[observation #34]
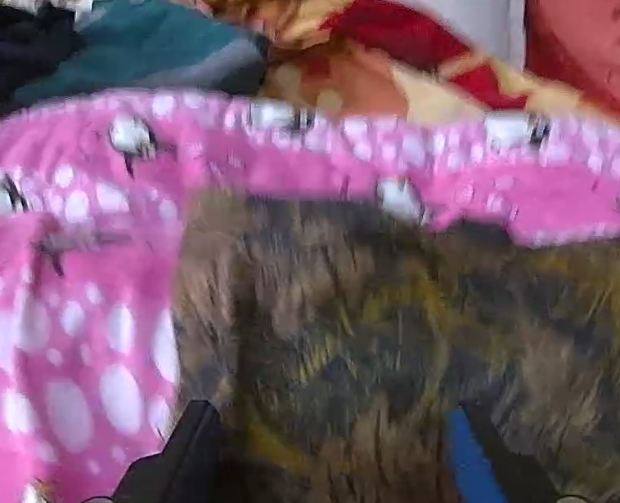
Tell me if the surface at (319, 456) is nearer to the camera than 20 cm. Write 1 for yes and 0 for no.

1

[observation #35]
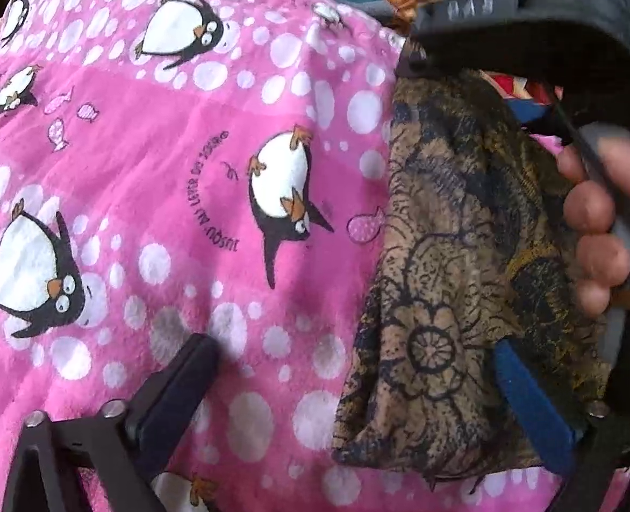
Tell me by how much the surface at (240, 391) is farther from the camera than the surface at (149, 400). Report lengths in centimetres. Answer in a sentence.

The extra depth of the surface at (240, 391) over the surface at (149, 400) is 2.7 cm.

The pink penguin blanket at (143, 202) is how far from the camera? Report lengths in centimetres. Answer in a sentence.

The pink penguin blanket at (143, 202) is at a depth of 11.5 cm.

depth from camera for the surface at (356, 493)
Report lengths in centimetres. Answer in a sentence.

In this image, the depth of the surface at (356, 493) is roughly 8.7 cm.

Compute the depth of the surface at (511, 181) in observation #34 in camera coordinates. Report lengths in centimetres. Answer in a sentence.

The surface at (511, 181) in observation #34 has a depth from the camera of 32.1 cm.

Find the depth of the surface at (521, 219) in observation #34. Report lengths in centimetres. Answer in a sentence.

The surface at (521, 219) in observation #34 appears at a camera distance of 30.4 cm.

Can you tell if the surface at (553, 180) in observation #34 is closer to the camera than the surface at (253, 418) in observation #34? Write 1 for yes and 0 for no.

0

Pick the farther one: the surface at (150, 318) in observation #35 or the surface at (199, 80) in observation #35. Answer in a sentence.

Of the two, the surface at (150, 318) in observation #35 and the surface at (199, 80) in observation #35, the farther is the surface at (199, 80) in observation #35.

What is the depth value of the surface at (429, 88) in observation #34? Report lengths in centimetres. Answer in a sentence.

Measured from the camera, the surface at (429, 88) in observation #34 is 44.6 cm away.

